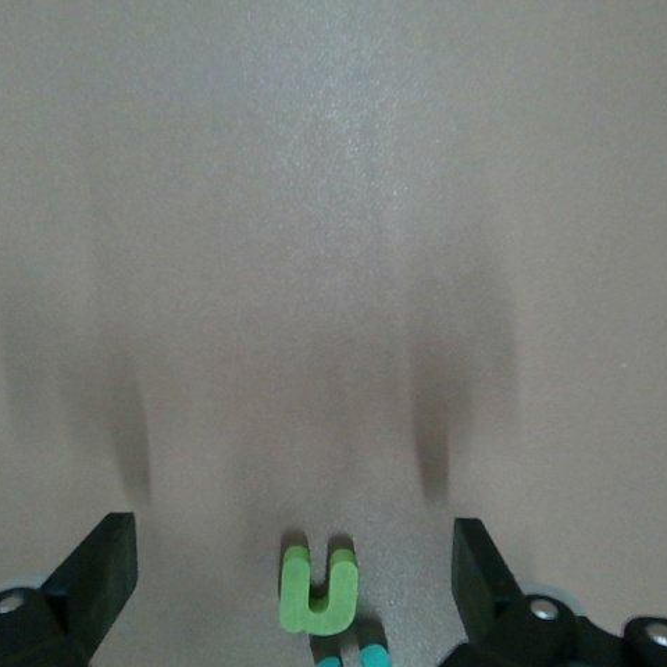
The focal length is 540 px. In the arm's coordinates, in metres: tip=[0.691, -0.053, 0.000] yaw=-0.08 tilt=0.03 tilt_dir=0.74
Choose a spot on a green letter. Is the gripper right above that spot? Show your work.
Green letter: pixel (320, 617)
Where the gripper would land: (296, 536)
Gap right in the picture ≈ 0.007 m
Gap up in the picture ≈ -0.023 m
Picture right, in the arm's axes = (cos(yaw), sin(yaw)) = (cos(-0.08), sin(-0.08)) = (0.997, -0.080)
Picture up, in the arm's axes = (-sin(yaw), cos(yaw)) = (0.080, 0.997)
Move = gap right * picture right + gap up * picture up = 0.007 * (0.997, -0.080) + (-0.023) * (0.080, 0.997) = (0.005, -0.023) m
New position = tip + move = (0.691, -0.053) + (0.005, -0.023) = (0.696, -0.076) m
Distance to move = sqrt(0.005^2 + (-0.023)^2) = 0.024 m
Lined up (within 0.02 m)? 0.024 >= 0.02, so no
